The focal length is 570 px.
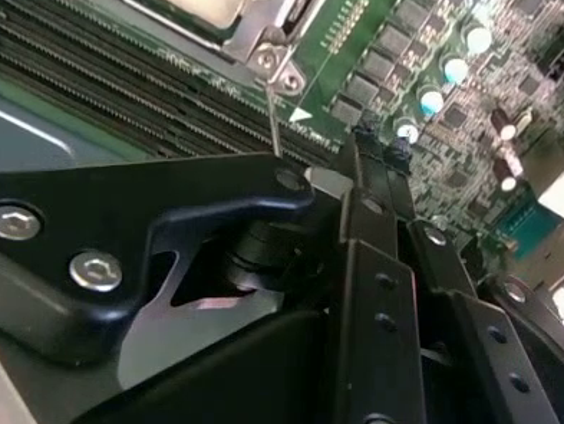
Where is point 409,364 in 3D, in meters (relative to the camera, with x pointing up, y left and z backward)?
(-0.020, -0.017, -0.076)

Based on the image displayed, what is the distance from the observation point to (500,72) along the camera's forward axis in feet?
0.638

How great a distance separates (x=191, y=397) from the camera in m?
0.066

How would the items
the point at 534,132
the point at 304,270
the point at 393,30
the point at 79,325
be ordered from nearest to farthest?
the point at 79,325, the point at 304,270, the point at 393,30, the point at 534,132

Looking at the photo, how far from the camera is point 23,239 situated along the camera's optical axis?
0.073m

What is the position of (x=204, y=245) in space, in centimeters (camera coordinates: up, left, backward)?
(-0.6, 1.5, -11.1)

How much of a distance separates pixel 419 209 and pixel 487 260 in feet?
0.112

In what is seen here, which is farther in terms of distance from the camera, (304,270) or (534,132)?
(534,132)

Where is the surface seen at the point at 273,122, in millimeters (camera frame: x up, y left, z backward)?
(33, 3, -212)

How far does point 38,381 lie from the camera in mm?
69

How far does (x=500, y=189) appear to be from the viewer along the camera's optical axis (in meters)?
0.220

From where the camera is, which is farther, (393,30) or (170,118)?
(170,118)

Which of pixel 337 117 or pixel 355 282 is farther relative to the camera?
pixel 337 117

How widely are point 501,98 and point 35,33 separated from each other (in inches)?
6.55

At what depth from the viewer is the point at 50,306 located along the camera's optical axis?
0.223 ft

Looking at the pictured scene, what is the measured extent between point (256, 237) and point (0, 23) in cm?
14.7

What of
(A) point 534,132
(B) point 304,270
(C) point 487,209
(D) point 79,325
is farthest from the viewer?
(C) point 487,209

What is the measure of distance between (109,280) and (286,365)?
2.5 centimetres

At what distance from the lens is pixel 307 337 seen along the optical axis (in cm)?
8.3

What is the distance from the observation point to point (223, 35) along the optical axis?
19.2 cm

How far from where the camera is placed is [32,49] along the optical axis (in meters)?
0.206

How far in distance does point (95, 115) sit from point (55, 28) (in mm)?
34

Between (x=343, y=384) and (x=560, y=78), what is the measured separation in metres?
0.159
